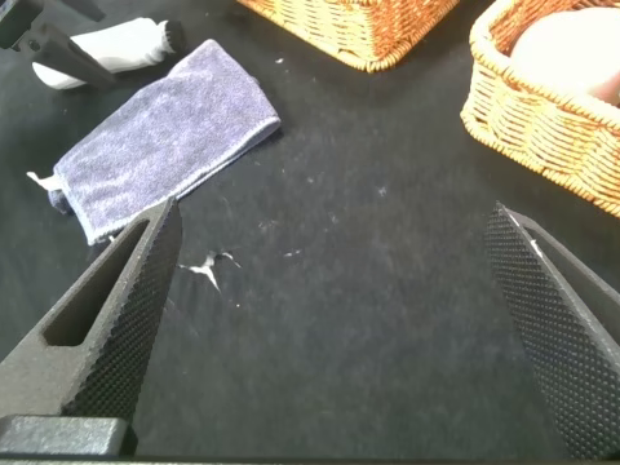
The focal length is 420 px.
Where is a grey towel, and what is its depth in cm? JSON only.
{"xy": [194, 120], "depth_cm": 32.5}
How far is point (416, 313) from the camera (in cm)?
24.5
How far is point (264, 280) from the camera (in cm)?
27.9
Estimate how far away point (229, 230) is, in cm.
30.2
